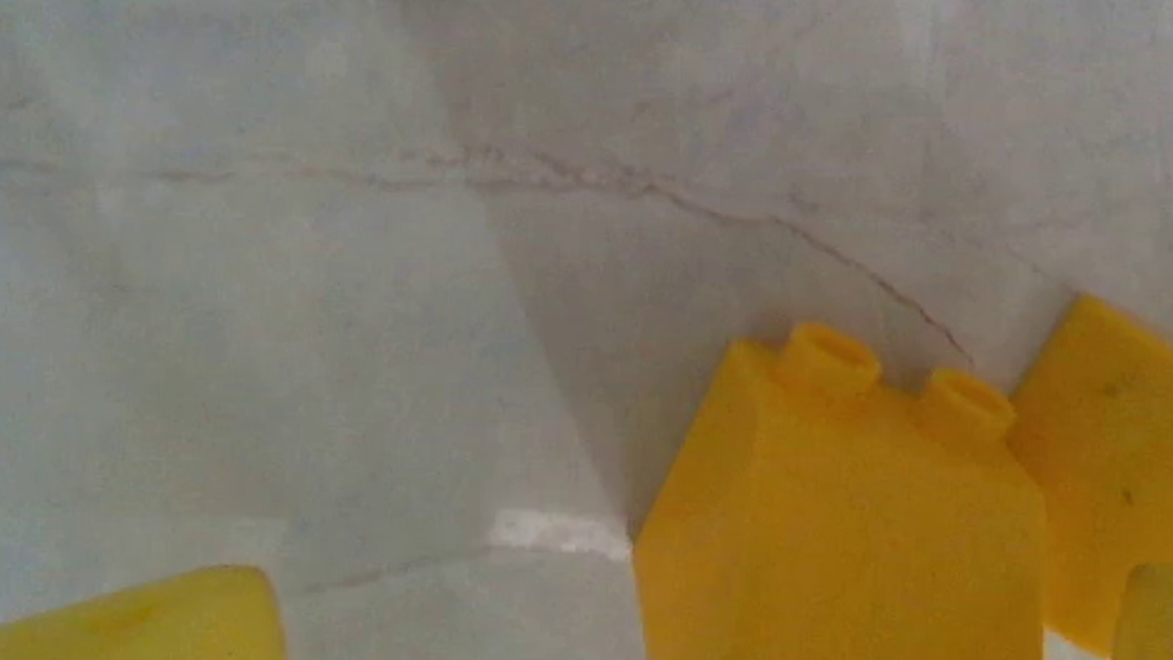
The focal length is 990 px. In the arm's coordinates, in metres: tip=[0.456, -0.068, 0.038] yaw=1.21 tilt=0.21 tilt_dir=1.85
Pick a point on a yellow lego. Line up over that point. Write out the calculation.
Yellow lego: pixel (836, 556)
Spot straight below the gripper: (699, 617)
Offset right in the picture: about 0.011 m
Offset up in the picture: about 0.011 m
Picture right, in the arm's axes = (cos(yaw), sin(yaw)) = (cos(1.21), sin(1.21)) = (0.353, 0.936)
Picture up, in the arm's axes = (-sin(yaw), cos(yaw)) = (-0.936, 0.353)
Move = offset right * picture right + offset up * picture up = 0.011 * (0.353, 0.936) + 0.011 * (-0.936, 0.353) = (-0.006, 0.014) m
New position = tip + move = (0.456, -0.068) + (-0.006, 0.014) = (0.450, -0.054) m
Length of the move = sqrt((-0.006)^2 + 0.014^2) = 0.015 m
Lined up already (within 0.02 m)? 0.015 < 0.02, so yes
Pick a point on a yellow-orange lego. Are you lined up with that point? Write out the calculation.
Yellow-orange lego: pixel (1169, 456)
Spot straight below the gripper: (699, 617)
Offset right in the picture: about 0.048 m
Offset up in the picture: about 0.012 m
Picture right, in the arm's axes = (cos(yaw), sin(yaw)) = (cos(1.21), sin(1.21)) = (0.353, 0.936)
Picture up, in the arm's axes = (-sin(yaw), cos(yaw)) = (-0.936, 0.353)
Move = offset right * picture right + offset up * picture up = 0.048 * (0.353, 0.936) + 0.012 * (-0.936, 0.353) = (0.006, 0.049) m
New position = tip + move = (0.456, -0.068) + (0.006, 0.049) = (0.462, -0.019) m
Length of the move = sqrt(0.006^2 + 0.049^2) = 0.049 m
Lined up (within 0.02 m)? 0.049 >= 0.02, so no
